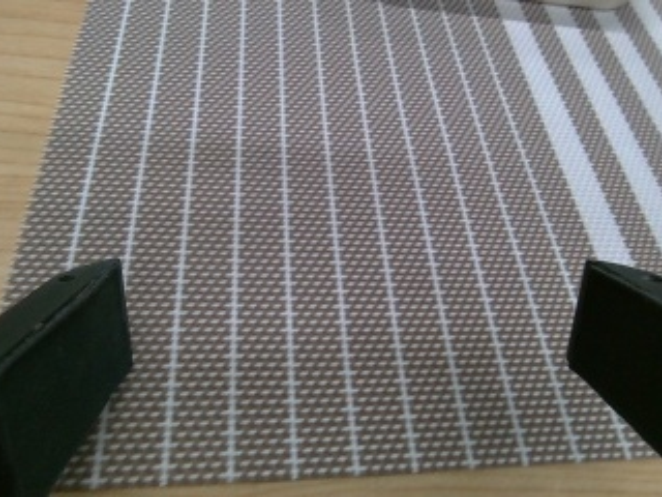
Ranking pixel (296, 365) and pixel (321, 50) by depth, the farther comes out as pixel (321, 50).
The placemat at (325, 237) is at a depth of 11.8 cm.
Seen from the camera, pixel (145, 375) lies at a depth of 9.3 cm.
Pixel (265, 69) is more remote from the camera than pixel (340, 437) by 4.8 cm.
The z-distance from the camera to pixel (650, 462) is 10.6 cm.
